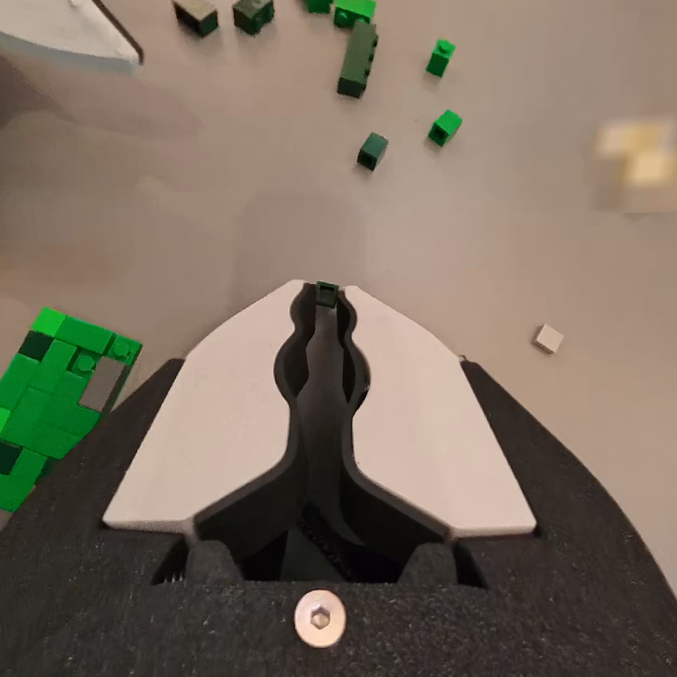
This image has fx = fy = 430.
[request] What is the direct line distance between the long dark green brick at 358,58 and the point at 56,140, in centimeters? Tell me briefly.
[reply] Straight line: 12.1 centimetres.
[request] What is the direct line distance between the point at 500,530 and the point at 643,42, in centimeters? Tell me briefly.
[reply] Straight line: 24.8 centimetres.
[request] What is the direct line distance between the point at 218,376 and the point at 531,240, in centimeters? Tell me briefly.
[reply] Straight line: 13.6 centimetres.
[request] What is the direct line distance between the point at 399,365 and the point at 21,8, in centimeters? Tell me briefly.
[reply] Straight line: 10.7 centimetres.
[request] Is the gap between the camera and the long dark green brick at 358,58 smaller than 27 centimetres?
[reply] yes
[request] Where along the depth axis is the point at 56,140, counting from the camera, in centimeters? Tell me briefly.
[reply] Around 15.4 centimetres.
[request] The point at 643,42 or the point at 500,530, which one's closer? Tell me briefly.
[reply] the point at 500,530
[request] What depth does the camera see the point at 531,240 at, in centimeters? Answer in a sentence.
[reply] The point at 531,240 sits about 16.9 centimetres away.
